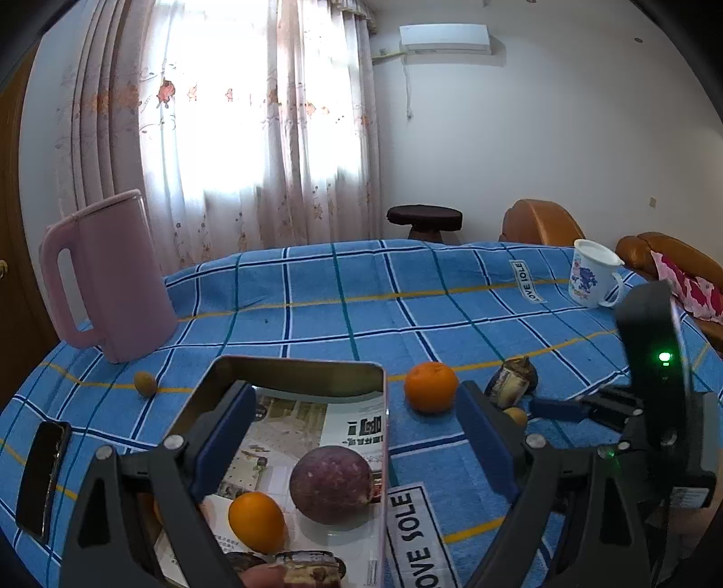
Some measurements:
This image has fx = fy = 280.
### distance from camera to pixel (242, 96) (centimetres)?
91.9 centimetres

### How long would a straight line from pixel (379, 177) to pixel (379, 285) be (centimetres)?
217.2 centimetres

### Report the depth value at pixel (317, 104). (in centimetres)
141.0 centimetres

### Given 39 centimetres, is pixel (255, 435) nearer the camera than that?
yes

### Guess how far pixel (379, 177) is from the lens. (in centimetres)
224.4 centimetres

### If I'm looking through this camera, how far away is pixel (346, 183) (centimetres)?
196.7 centimetres

